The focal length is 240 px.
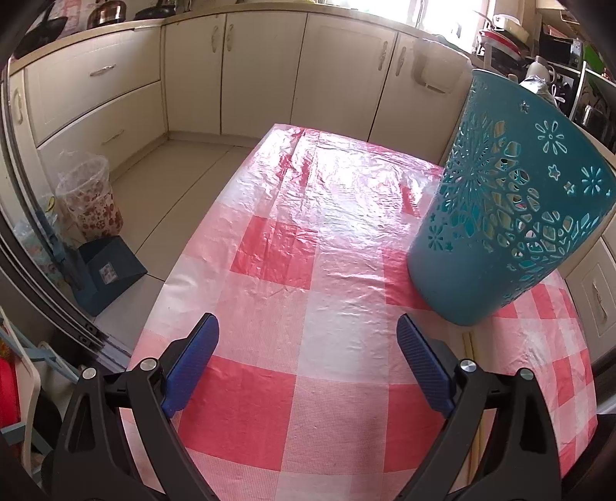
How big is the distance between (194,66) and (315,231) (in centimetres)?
121.0

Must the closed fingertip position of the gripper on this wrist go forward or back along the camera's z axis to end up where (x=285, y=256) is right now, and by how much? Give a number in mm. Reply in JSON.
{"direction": "forward", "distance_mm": 39}

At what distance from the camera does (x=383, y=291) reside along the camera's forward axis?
0.539 feet

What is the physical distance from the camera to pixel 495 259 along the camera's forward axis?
103 mm

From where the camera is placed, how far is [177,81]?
861 millimetres

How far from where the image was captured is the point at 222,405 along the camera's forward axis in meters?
0.10

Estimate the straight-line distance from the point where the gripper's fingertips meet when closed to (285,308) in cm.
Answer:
1.8

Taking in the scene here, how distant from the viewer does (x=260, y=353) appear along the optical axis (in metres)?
0.12

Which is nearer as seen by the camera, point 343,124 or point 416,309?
point 416,309

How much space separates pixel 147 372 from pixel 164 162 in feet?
4.13

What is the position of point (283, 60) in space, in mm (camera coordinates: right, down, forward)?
(-96, -815, 775)

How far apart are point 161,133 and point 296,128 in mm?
1195

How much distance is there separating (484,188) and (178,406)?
0.553 ft

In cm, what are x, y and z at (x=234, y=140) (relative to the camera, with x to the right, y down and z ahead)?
(-37.7, -58.0, 111.2)

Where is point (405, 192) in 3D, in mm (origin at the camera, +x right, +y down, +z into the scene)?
(121, -70, 263)

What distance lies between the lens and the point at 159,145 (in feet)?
3.59

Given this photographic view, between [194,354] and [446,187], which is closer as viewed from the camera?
[194,354]

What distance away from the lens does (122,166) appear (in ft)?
2.83

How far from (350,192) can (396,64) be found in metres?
0.90

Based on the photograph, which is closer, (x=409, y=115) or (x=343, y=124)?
(x=409, y=115)

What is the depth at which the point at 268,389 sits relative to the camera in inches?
4.25

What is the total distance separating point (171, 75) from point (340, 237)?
1.32 meters

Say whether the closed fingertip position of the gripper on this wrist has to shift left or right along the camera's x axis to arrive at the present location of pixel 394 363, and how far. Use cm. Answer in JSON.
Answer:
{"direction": "right", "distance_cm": 5.5}

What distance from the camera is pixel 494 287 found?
4.43 inches

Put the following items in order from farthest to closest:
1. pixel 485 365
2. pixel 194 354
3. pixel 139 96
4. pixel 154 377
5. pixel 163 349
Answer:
pixel 139 96 > pixel 485 365 > pixel 163 349 > pixel 194 354 > pixel 154 377

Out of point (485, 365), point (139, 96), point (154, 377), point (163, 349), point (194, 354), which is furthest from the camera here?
point (139, 96)

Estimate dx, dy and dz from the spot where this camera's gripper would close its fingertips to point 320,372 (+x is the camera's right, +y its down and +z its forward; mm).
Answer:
(8, 33, -11)
